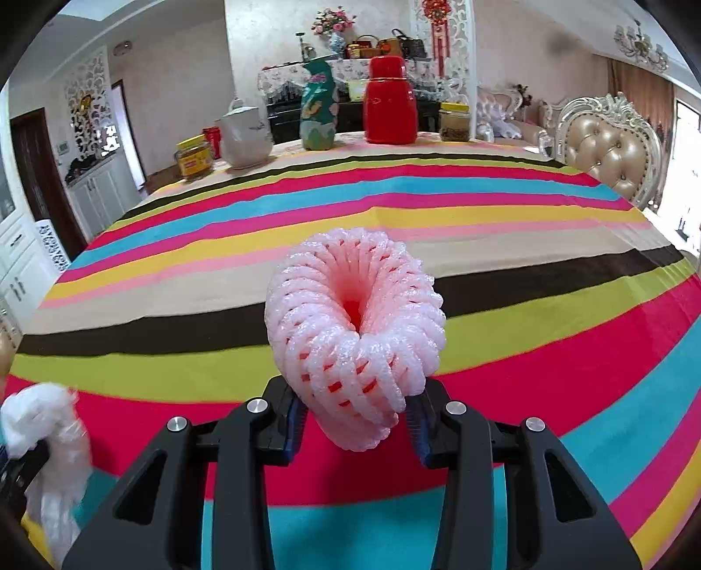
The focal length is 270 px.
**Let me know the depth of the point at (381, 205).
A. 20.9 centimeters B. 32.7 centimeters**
B

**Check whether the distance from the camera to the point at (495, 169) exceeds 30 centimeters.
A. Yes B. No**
A

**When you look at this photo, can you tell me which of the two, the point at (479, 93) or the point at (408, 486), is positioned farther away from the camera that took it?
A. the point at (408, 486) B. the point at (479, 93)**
B

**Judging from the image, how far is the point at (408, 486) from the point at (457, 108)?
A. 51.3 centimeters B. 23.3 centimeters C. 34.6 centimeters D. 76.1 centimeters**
D

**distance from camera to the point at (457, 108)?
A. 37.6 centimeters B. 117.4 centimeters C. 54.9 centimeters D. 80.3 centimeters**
C

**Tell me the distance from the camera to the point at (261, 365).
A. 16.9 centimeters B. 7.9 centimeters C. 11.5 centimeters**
A

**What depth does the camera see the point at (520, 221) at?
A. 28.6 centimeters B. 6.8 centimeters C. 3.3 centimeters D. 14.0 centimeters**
A

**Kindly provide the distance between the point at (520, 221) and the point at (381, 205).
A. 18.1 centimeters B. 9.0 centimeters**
A

